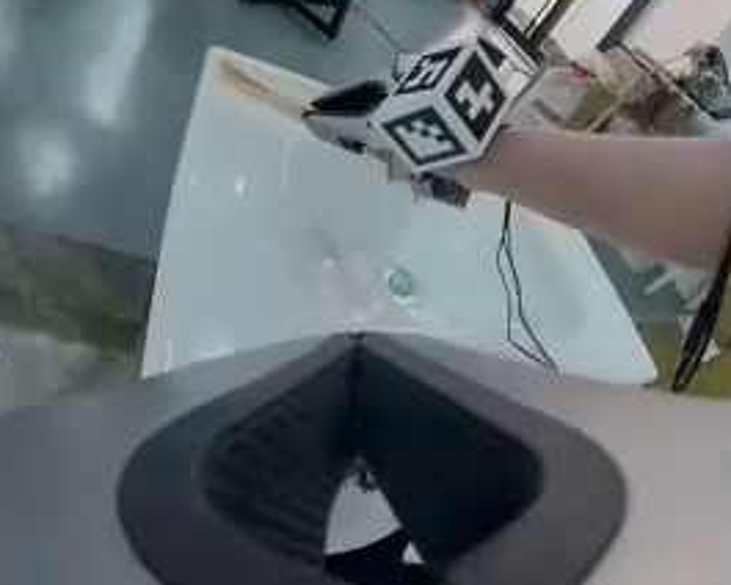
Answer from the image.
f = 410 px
Which object lies further away from the lens, the point at [550, 70] or the drain near [398, 282]?
(A) the point at [550, 70]
(B) the drain near [398, 282]
A
What's the spatial distance between the drain near [398, 282] and the counter near [257, 235]?
(A) 630 millimeters
(B) 236 millimeters
(C) 144 millimeters
(D) 385 millimeters
C
Where along the depth axis is the counter near [257, 235], counting from the camera?
(A) 348 millimeters
(B) 550 millimeters
A
distance from camera to the point at [500, 20]?
(A) 3645 millimeters
(B) 2204 millimeters
A
Distance of the point at [31, 365] from the lens?
(A) 420 millimeters
(B) 795 millimeters
(C) 222 millimeters
(D) 1504 millimeters
B
